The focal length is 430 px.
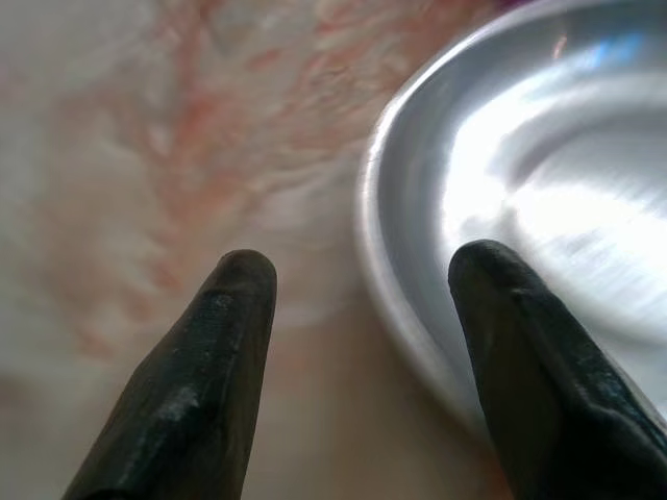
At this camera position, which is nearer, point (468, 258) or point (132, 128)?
point (468, 258)

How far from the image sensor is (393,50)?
0.816 ft

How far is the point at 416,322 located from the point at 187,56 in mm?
309

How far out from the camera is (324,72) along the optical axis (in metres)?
0.26

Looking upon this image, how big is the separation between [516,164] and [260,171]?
0.13 m

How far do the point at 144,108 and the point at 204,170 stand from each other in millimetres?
105

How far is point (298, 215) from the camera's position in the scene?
0.20 metres

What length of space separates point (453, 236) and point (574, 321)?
0.09 metres

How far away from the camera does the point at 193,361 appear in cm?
6.0

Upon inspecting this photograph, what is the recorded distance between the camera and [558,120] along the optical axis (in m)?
0.17

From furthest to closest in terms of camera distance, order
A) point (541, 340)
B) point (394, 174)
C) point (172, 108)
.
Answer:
point (172, 108) > point (394, 174) > point (541, 340)

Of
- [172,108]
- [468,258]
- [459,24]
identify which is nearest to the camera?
[468,258]

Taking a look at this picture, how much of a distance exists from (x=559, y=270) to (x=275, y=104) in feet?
0.61

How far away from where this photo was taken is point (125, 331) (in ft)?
0.64

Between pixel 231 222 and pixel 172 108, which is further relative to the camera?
pixel 172 108

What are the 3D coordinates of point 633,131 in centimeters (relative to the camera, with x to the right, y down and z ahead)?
(11.2, -4.5, 15.8)

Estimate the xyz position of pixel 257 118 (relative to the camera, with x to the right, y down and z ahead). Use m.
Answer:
(-0.048, -0.080, 0.253)

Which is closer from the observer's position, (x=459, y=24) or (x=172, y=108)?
(x=459, y=24)

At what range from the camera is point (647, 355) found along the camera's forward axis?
12.0cm

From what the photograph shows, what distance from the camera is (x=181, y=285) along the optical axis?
0.20 meters

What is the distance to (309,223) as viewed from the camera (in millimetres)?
195

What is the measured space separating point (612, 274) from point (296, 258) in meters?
0.12

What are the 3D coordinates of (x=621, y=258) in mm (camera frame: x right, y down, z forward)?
(93, 3, 136)
